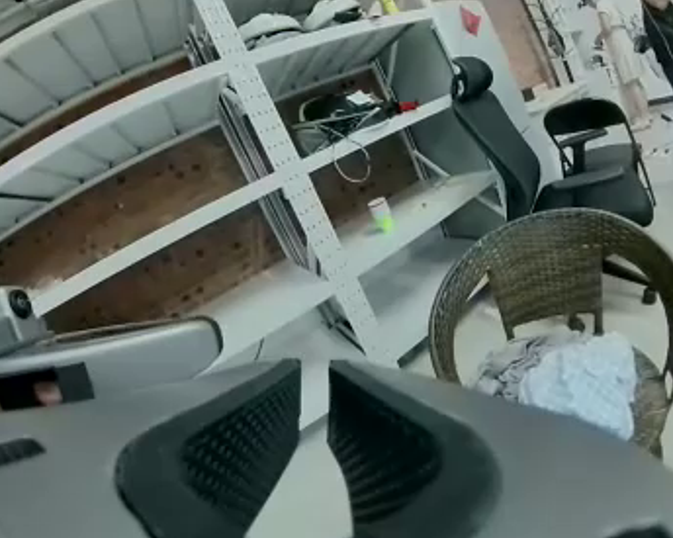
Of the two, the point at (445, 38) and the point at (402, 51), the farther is the point at (402, 51).
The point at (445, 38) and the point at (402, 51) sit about 0.354 m from each other.
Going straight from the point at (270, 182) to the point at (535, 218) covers 0.759 m.
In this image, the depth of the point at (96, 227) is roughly 1.205 m.
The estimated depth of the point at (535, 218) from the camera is 0.646 m.
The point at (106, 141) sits 0.853 m from the camera.
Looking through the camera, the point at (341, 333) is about 1.627 m away.
